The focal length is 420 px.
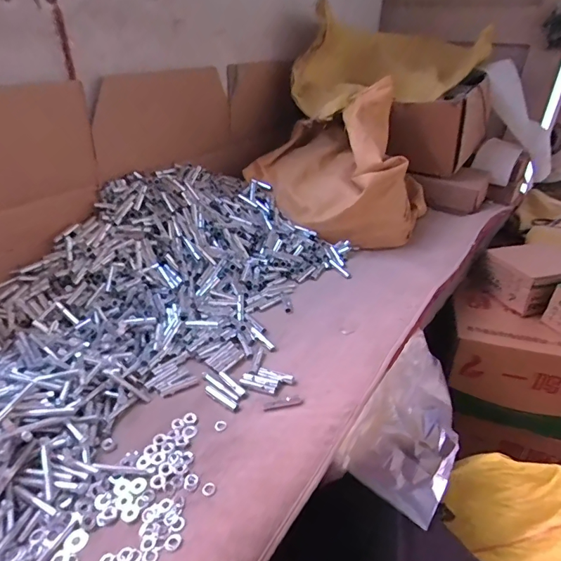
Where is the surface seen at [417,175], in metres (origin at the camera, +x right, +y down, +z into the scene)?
(0.288, -0.220, 0.870)

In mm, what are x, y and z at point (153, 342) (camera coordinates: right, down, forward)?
(-160, 78, 522)

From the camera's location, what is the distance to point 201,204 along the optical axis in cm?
69.7

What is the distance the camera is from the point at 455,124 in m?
0.84

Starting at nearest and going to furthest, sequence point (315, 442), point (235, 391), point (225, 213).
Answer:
point (315, 442) < point (235, 391) < point (225, 213)

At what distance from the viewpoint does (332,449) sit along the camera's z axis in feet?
1.39

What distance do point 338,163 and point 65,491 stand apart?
2.087ft

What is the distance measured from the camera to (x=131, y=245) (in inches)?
24.36

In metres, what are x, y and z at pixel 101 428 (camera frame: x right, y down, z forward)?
(-0.184, 0.152, 0.428)

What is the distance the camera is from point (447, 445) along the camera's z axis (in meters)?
0.49

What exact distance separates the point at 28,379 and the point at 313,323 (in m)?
0.35

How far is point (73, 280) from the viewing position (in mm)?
590

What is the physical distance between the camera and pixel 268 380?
489mm

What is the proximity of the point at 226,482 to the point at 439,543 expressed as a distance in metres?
0.23

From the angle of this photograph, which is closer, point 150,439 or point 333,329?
point 150,439

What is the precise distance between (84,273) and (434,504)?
21.05 inches

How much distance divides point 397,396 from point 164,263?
37.8 centimetres

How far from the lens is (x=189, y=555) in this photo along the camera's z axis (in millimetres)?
331

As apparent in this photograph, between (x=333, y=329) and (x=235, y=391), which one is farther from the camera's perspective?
(x=333, y=329)

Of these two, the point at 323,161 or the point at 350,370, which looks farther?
the point at 323,161

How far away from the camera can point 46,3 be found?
52.5 cm

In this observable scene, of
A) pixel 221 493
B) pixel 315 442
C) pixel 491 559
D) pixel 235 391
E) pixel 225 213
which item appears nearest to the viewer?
pixel 221 493

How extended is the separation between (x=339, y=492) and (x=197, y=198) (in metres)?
0.49
